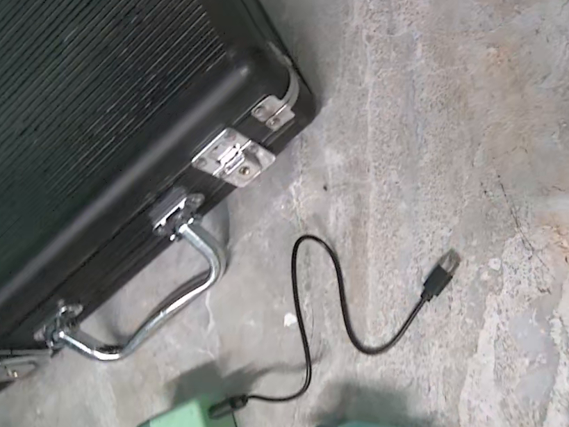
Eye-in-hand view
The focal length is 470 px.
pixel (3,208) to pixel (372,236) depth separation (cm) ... 6
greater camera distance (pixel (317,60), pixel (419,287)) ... pixel (317,60)
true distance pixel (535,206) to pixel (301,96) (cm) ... 14
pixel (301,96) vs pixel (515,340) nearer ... pixel (515,340)
